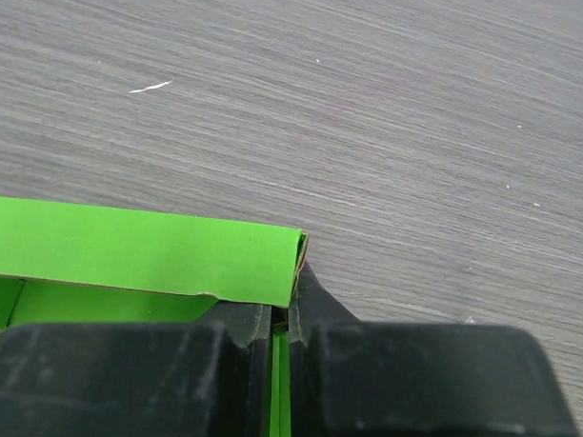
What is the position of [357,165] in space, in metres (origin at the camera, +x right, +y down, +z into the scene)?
(0.040, -0.032, 0.228)

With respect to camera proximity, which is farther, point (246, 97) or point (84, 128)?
point (246, 97)

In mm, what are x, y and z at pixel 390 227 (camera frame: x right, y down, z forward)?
(57, 5, 215)

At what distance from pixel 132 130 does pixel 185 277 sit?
0.473 feet

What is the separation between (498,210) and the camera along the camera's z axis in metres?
0.23

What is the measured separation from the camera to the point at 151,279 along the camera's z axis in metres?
0.09

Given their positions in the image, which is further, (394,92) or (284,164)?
(394,92)

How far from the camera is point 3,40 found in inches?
8.45

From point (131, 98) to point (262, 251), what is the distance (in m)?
0.17

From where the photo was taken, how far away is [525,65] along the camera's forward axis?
0.30m

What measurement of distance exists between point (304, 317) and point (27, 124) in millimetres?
197

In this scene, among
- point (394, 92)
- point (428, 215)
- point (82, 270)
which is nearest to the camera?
point (82, 270)

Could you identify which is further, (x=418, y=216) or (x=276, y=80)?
(x=276, y=80)

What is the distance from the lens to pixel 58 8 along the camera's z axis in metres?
0.23

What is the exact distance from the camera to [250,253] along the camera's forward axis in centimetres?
9.8

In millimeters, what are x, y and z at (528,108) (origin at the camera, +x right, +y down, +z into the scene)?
(179, -84, 280)

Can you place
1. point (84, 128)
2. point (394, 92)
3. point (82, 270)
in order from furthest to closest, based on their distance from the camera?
1. point (394, 92)
2. point (84, 128)
3. point (82, 270)

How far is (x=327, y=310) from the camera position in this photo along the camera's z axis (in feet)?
0.29

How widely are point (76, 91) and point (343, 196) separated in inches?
6.48

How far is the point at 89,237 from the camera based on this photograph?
0.10 m

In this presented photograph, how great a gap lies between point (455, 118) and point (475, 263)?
106mm

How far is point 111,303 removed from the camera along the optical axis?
0.16m

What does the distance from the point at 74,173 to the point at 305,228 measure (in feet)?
0.41
